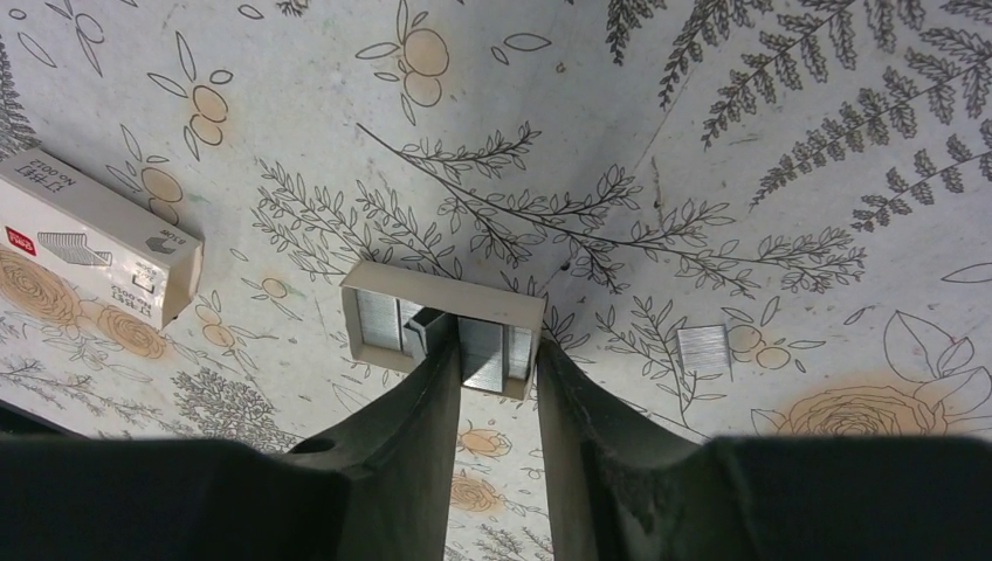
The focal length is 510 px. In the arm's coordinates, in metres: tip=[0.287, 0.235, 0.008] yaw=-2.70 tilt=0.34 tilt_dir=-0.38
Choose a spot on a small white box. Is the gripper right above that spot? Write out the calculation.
Small white box: pixel (74, 227)
Going straight down, the gripper lands at: (498, 348)
Error right in the picture: about -0.120 m
Error up in the picture: about 0.034 m
Picture right, in the arm's axes = (cos(yaw), sin(yaw)) = (cos(-2.70), sin(-2.70)) = (-0.904, -0.427)
Picture up, in the arm's axes = (-sin(yaw), cos(yaw)) = (0.427, -0.904)
Move = error right * picture right + error up * picture up = -0.120 * (-0.904, -0.427) + 0.034 * (0.427, -0.904) = (0.123, 0.021) m
Goal = tip + move = (0.287, 0.235) + (0.123, 0.021) = (0.410, 0.256) m
Length of the move = sqrt(0.123^2 + 0.021^2) = 0.125 m
Lined up (within 0.02 m)? 0.125 >= 0.02, so no
